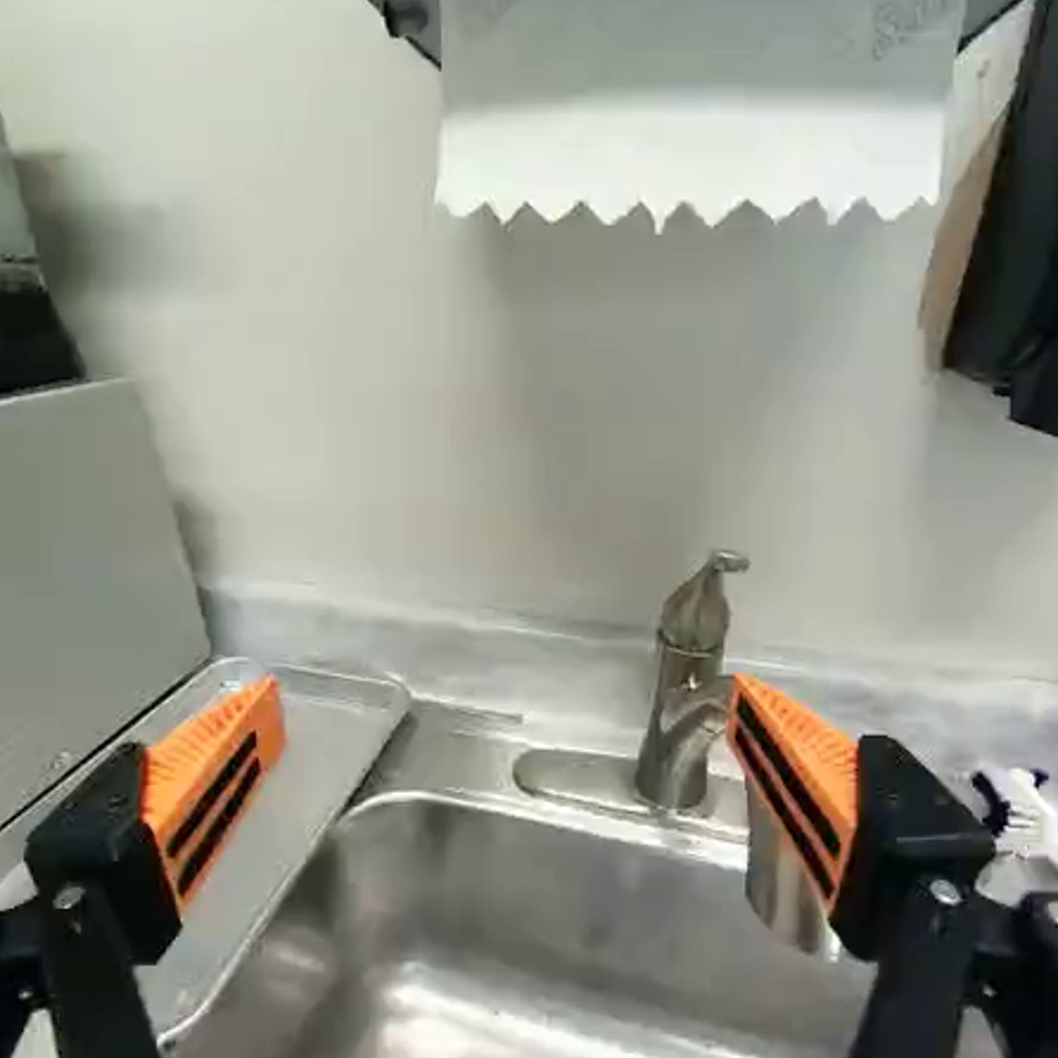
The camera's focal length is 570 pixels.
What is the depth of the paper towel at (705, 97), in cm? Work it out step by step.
Physical span ≈ 19.6 cm
Endpoints: (444, 97), (947, 97)
Span in pixels = 947 - 444 = 503 px
Distance from the camera = focal length * physical span / span in pixels = 570 * 19.6 / 503 = 22.2 cm
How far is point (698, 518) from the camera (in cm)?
47.5
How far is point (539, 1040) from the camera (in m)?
0.48
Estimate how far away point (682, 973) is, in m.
0.45
